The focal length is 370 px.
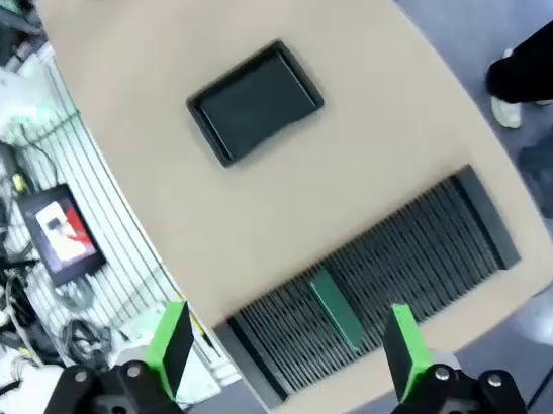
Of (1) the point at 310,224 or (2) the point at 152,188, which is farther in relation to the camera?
(2) the point at 152,188

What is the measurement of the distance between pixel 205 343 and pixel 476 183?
63.5 centimetres

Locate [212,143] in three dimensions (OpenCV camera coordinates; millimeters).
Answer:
(-102, -101, 565)

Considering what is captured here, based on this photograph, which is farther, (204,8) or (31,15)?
(31,15)

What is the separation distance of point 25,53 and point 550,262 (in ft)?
8.57

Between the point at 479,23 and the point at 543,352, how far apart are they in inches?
62.34

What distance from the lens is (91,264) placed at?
76.5 centimetres

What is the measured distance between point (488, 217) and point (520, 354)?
54.33 inches

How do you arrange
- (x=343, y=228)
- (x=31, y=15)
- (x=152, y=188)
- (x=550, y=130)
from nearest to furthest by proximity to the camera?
(x=343, y=228) → (x=152, y=188) → (x=550, y=130) → (x=31, y=15)

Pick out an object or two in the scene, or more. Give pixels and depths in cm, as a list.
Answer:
- empty tray (257, 114): 58.5 cm
- rack (415, 246): 52.9 cm

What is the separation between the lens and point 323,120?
0.57 metres

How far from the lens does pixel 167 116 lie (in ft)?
2.02

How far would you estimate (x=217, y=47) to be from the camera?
59.4 centimetres

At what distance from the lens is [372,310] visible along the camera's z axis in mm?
544

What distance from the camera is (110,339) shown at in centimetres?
77.6

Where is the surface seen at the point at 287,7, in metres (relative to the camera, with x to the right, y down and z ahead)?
(0.019, -0.352, 0.570)

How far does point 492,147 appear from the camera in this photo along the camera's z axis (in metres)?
0.52

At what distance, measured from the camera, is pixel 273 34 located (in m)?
0.58
